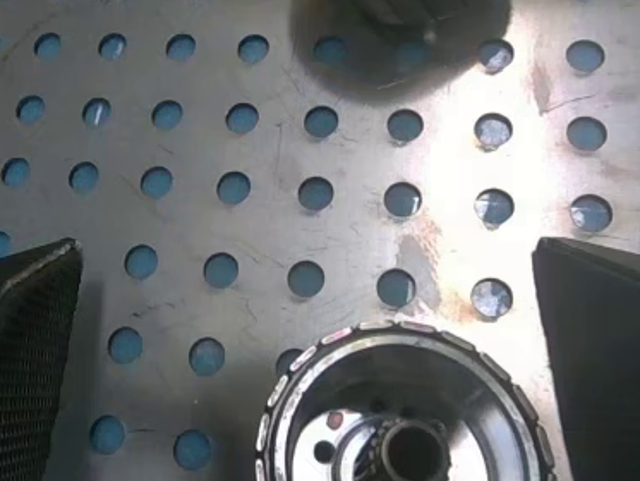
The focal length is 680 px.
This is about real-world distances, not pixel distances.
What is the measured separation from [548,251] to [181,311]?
0.196 feet

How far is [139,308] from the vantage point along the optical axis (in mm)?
118

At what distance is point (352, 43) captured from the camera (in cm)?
12.9

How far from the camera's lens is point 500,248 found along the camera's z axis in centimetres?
11.4

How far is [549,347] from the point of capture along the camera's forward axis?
10.4 centimetres

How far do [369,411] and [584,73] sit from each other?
7.1cm

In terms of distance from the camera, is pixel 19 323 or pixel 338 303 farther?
pixel 338 303

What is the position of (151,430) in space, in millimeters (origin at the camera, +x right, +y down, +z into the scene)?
(-28, 32, 111)

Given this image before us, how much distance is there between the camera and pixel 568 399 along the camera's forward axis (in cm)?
9.9

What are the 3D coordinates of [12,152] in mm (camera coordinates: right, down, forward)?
(-62, -18, 130)

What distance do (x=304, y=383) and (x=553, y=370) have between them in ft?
0.12

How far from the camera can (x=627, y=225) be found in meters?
0.11

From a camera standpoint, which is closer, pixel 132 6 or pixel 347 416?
pixel 347 416

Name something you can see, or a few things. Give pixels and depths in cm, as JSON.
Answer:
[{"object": "metal roller", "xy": [405, 468], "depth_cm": 8.5}]

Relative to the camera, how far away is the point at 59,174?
12.7cm

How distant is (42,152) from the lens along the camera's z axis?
12.9 cm

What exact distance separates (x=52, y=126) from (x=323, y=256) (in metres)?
0.06

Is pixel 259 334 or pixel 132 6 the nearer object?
pixel 259 334
